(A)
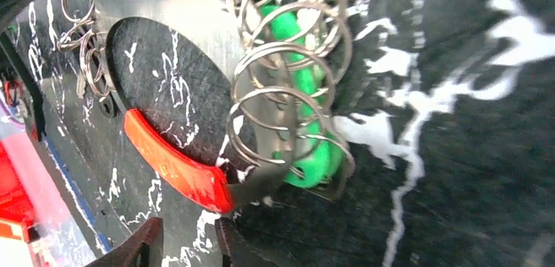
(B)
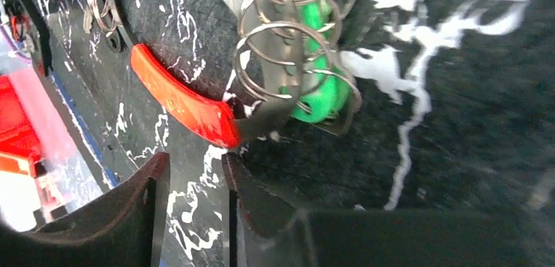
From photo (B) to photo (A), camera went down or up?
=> Up
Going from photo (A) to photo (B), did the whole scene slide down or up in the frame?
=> Up
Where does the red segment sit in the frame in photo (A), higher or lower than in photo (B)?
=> Lower
